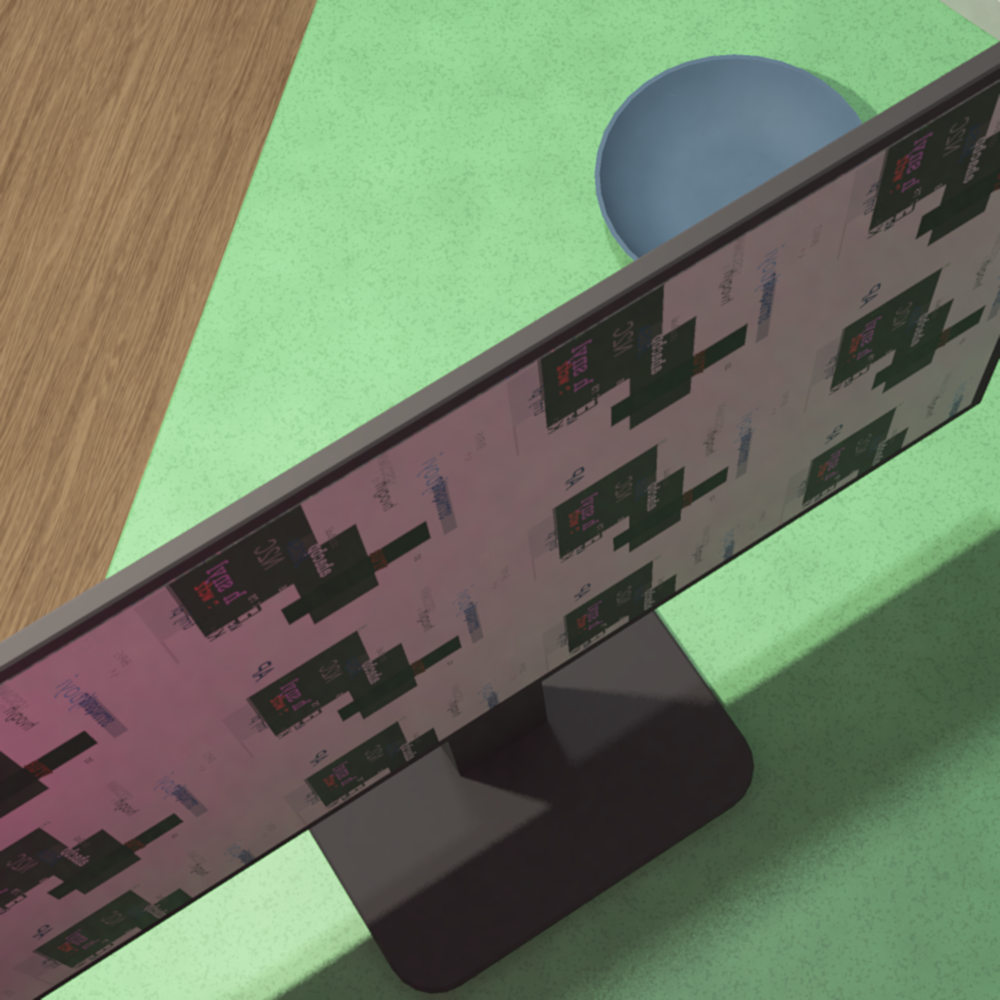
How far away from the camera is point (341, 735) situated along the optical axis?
786mm

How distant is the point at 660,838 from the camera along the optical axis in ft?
3.22

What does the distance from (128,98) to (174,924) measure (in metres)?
1.15

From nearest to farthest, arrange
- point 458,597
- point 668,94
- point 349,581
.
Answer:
point 349,581 → point 458,597 → point 668,94

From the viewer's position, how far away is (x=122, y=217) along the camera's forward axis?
188.1 centimetres

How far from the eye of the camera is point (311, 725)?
29.62 inches

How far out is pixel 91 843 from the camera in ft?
2.36

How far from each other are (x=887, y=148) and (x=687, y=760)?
0.47m

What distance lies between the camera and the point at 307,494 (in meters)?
0.57

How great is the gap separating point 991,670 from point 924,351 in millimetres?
271

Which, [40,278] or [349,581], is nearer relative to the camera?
[349,581]

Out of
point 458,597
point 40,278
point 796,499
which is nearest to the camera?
point 458,597

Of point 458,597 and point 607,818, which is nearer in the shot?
point 458,597

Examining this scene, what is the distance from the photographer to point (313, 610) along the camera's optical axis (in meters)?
0.65

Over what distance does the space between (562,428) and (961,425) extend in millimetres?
486

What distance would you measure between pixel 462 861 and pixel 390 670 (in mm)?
263

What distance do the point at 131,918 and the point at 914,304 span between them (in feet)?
1.40

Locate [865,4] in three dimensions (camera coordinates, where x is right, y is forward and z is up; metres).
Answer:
(0.226, 1.169, 0.307)

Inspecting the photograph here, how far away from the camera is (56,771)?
637 millimetres

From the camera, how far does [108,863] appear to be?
2.461 feet

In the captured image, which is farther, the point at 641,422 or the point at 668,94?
the point at 668,94

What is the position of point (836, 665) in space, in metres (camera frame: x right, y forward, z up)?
(0.182, 1.020, -0.089)

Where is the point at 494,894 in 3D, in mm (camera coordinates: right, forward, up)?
(-3, 977, -204)
